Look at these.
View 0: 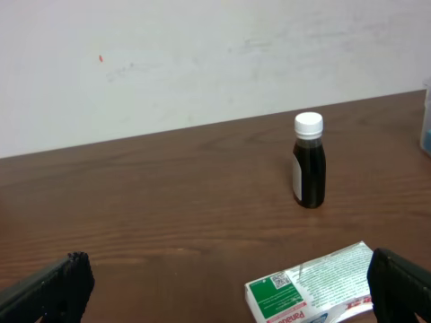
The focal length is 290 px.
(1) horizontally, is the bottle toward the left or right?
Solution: right
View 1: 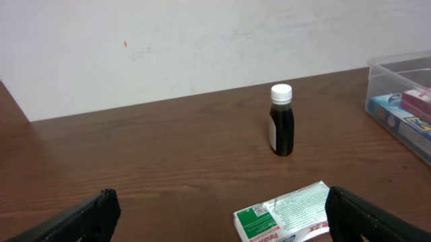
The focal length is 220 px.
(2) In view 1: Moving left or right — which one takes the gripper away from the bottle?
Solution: left
